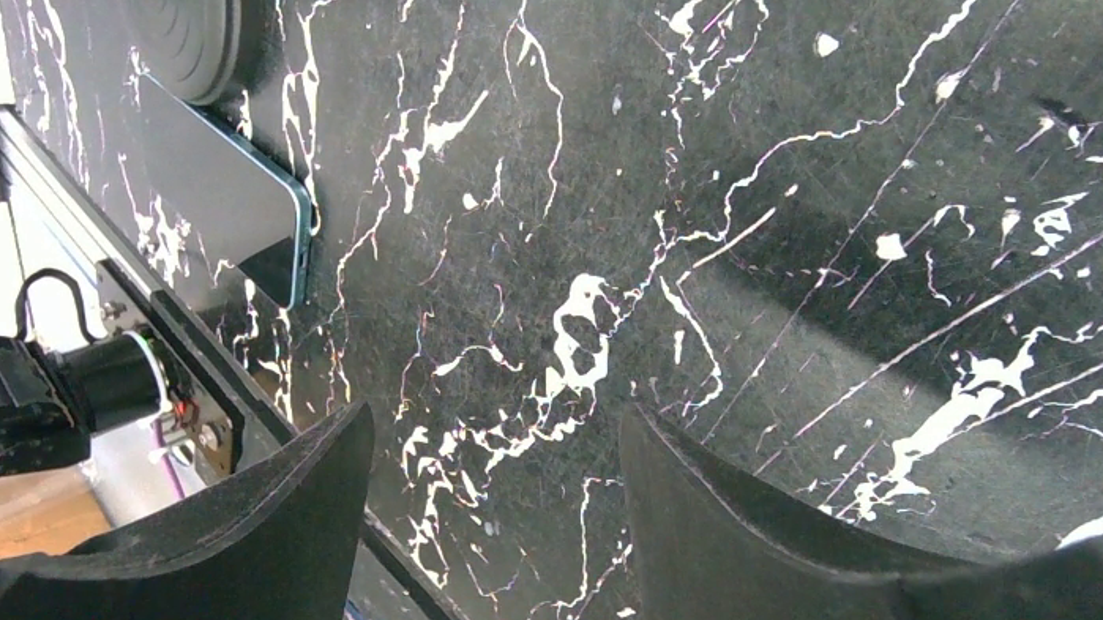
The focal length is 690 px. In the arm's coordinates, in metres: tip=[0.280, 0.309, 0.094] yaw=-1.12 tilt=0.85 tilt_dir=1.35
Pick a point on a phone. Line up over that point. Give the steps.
Phone: at (243, 202)
Spot straight below the gripper: (674, 323)
Offset right in the picture ≈ -0.234 m
Offset up in the picture ≈ 0.007 m
Picture right, in the arm's axes = (cos(yaw), sin(yaw)) = (cos(-1.12), sin(-1.12)) = (0.436, -0.900)
Picture up, in the arm's axes = (-sin(yaw), cos(yaw)) = (0.900, 0.436)
Move = offset right · picture right + offset up · picture up = -0.234 · (0.436, -0.900) + 0.007 · (0.900, 0.436) = (-0.096, 0.214) m
Goal = tip + move = (0.280, 0.309) + (-0.096, 0.214) = (0.184, 0.523) m
Length of the move = √((-0.096)² + 0.214²) = 0.235 m
Lined up already (within 0.02 m)? 0.235 ≥ 0.02, so no
